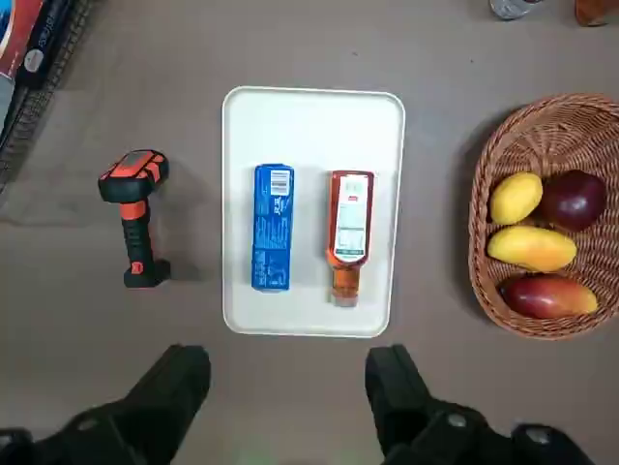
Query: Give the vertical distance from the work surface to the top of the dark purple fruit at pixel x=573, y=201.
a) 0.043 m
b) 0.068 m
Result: b
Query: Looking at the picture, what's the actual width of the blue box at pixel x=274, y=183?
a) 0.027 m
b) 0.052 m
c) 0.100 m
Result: b
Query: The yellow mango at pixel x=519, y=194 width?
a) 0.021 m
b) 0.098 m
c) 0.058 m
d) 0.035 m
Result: c
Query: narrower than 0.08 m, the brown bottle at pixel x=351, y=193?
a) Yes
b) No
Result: a
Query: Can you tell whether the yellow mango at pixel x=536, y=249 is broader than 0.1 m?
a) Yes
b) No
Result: b
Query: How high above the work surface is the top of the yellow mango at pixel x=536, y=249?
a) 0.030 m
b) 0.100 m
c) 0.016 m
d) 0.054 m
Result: d
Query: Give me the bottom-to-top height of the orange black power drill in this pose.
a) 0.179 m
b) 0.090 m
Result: b
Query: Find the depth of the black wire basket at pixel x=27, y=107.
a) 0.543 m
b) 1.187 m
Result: a
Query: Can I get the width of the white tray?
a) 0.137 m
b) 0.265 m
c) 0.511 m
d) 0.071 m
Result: b
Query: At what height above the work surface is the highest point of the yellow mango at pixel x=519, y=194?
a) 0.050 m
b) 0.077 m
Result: a
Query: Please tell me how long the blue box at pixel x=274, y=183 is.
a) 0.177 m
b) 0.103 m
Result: a
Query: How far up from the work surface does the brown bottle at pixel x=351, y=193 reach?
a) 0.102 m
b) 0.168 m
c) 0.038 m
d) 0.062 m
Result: d
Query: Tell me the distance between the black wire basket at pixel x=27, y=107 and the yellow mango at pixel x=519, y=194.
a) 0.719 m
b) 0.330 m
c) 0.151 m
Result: a
